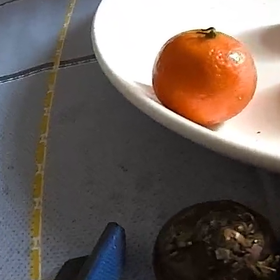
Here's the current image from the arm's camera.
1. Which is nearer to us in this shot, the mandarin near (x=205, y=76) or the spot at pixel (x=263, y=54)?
the mandarin near (x=205, y=76)
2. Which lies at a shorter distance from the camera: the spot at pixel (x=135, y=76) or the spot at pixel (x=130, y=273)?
the spot at pixel (x=130, y=273)
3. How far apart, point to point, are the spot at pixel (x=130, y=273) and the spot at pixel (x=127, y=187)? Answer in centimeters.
about 4.1 centimeters
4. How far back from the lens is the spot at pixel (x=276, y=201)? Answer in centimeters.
about 12.8 centimeters
